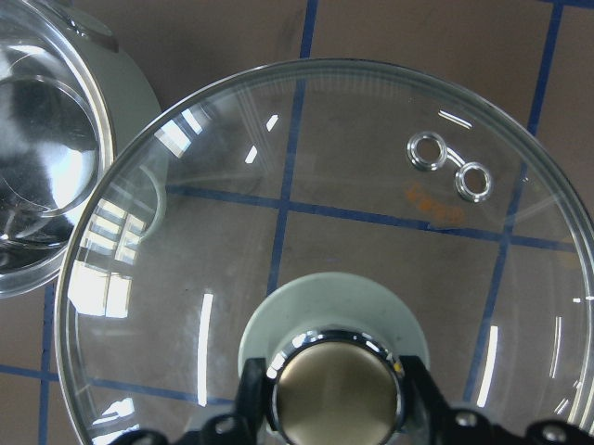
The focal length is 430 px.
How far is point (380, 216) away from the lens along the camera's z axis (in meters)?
0.401

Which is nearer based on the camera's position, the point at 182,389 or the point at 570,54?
the point at 182,389

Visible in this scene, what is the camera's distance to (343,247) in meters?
0.422

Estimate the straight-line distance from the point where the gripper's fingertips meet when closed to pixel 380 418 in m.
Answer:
0.031

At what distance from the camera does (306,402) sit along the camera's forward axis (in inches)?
5.23

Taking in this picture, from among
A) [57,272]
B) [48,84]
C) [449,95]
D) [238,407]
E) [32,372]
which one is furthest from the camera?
[32,372]

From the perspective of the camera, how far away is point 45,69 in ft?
1.261

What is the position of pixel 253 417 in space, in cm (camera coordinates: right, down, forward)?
(-1.3, 5.4, 11.7)

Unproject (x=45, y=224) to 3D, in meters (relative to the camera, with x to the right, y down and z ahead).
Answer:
(-0.246, 0.005, 0.409)

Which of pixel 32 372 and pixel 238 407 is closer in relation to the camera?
pixel 238 407

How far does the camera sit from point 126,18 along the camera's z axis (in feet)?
1.393

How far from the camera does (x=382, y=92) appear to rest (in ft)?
0.658

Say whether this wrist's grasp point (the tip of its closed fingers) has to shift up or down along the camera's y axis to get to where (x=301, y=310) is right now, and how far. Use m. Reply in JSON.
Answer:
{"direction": "up", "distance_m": 0.027}

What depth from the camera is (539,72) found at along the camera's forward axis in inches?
16.58

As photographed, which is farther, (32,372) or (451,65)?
(32,372)

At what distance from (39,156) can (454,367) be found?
1.546 feet

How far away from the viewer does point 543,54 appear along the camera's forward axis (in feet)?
1.373

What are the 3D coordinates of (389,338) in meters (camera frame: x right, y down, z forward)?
(0.031, 0.043, 0.155)

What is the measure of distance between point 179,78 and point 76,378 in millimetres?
321

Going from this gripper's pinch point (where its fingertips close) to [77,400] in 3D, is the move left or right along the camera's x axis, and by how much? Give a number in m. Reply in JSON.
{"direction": "left", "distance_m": 0.113}

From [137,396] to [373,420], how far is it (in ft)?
0.458

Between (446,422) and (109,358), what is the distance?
16.7 cm

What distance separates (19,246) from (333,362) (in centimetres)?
37.1

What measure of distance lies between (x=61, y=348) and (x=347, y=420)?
0.448 feet

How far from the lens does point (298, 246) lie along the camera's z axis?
42.9 centimetres

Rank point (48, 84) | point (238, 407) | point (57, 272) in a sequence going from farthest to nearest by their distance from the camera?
point (48, 84) → point (57, 272) → point (238, 407)

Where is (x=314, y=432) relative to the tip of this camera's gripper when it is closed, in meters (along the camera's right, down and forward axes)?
(-0.007, 0.005, -0.028)
